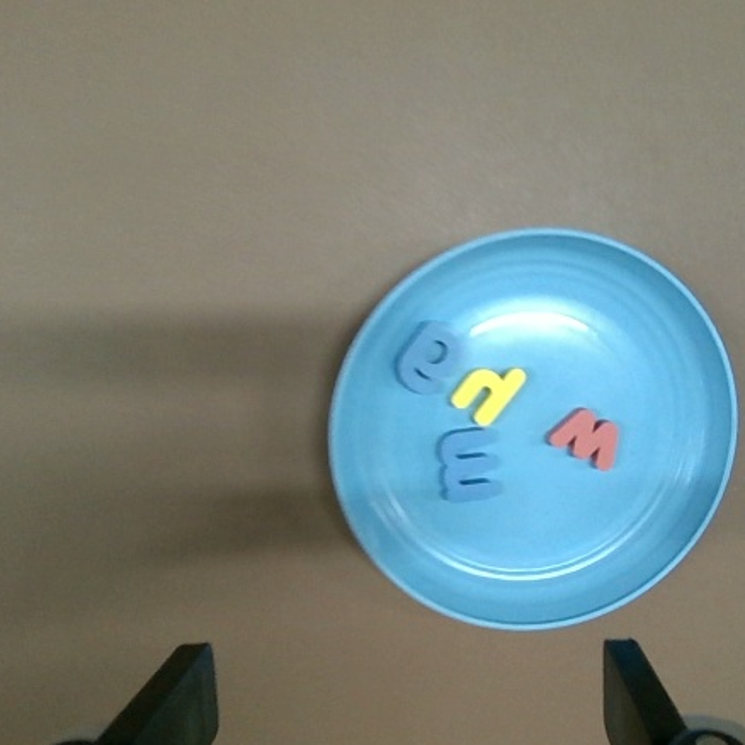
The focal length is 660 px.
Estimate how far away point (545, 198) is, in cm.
31.5
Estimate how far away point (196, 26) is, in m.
0.28
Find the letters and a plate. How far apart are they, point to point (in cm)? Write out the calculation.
Letters: at (495, 392), depth: about 31.9 cm
Plate: at (654, 511), depth: about 34.2 cm
Offset in the image plane: about 10.4 cm
Depth offset = 34.2 - 31.9 = 2.3 cm
Straight-line distance = sqrt(offset in the image plane^2 + depth offset^2) = sqrt(10.4^2 + 2.3^2) = 10.7 cm
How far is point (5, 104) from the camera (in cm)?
28.1
